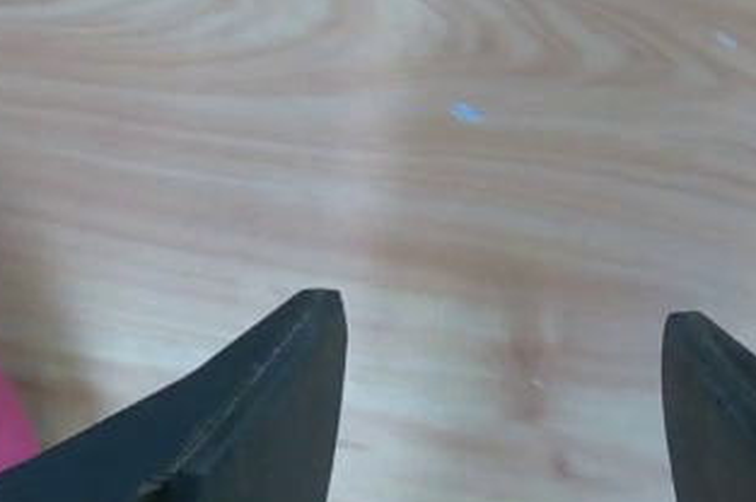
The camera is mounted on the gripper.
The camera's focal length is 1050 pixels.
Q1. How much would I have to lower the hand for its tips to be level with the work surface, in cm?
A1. 16.5 cm

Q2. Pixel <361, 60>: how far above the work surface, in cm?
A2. 0.0 cm

